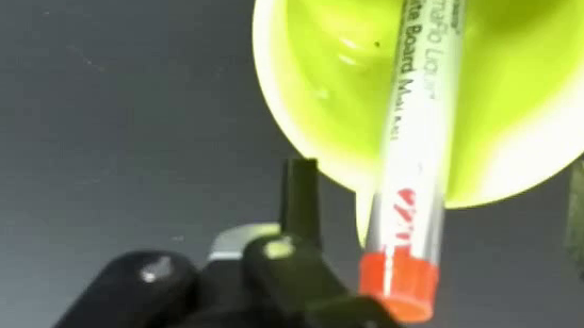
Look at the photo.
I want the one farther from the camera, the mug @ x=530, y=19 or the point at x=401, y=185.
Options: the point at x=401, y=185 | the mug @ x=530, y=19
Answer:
the mug @ x=530, y=19
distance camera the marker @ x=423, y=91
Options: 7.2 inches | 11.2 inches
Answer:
7.2 inches
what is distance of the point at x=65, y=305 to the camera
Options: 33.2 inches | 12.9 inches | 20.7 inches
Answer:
12.9 inches
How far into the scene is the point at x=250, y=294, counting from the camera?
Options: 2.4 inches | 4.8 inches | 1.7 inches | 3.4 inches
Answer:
4.8 inches
